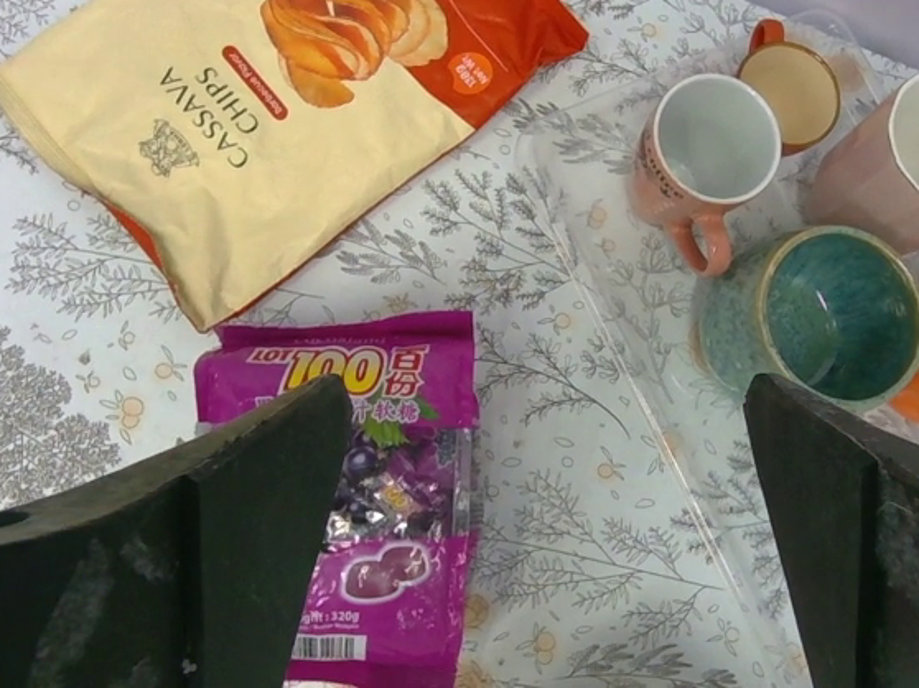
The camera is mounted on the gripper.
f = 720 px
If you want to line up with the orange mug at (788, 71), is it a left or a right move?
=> right
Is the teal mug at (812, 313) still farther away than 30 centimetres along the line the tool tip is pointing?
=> No.
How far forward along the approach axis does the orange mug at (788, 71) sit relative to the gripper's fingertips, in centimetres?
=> Still 28.6 centimetres.
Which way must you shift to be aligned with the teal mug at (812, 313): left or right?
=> Right, as far as I can tell.
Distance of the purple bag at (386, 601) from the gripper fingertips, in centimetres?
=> roughly 21.6 centimetres
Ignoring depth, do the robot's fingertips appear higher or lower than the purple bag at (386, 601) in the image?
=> In the image, the robot's fingertips appear higher than the purple bag at (386, 601).
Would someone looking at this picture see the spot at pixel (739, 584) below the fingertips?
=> Yes.
